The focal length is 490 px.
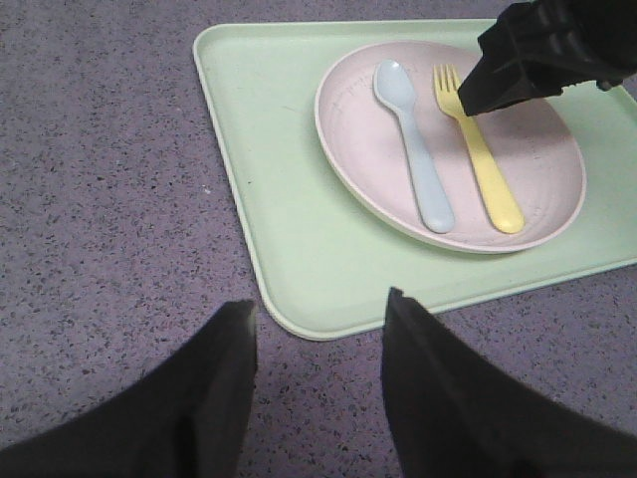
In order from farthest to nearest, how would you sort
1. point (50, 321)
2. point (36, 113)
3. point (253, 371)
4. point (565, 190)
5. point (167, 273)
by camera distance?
point (565, 190), point (36, 113), point (167, 273), point (50, 321), point (253, 371)

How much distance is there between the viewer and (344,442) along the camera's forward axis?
244 millimetres

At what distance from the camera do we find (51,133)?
0.314 metres

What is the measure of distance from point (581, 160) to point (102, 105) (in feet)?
1.115

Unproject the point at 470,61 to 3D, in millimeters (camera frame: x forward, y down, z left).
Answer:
(403, -128, -124)

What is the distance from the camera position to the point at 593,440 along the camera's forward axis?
6.2cm

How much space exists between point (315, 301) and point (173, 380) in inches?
8.06

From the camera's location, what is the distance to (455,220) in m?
0.331

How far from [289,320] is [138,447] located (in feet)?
0.667

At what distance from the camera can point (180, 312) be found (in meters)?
0.264

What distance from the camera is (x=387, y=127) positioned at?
0.373m

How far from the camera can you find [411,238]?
321 mm

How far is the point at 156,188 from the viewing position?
1.004 ft

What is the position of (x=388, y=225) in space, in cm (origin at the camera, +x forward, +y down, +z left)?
(32.4, 0.6, -4.6)

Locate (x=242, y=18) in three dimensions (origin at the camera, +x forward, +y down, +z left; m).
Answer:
(0.422, -0.171, 0.066)

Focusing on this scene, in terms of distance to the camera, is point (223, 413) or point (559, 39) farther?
point (559, 39)

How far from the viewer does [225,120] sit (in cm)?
34.7

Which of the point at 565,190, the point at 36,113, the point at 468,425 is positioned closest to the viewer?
the point at 468,425

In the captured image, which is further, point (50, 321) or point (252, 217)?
point (252, 217)

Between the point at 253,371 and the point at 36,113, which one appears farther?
the point at 36,113

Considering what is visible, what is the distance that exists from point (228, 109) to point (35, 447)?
0.314m

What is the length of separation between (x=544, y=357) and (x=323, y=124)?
0.665 feet

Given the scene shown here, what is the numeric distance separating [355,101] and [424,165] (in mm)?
79
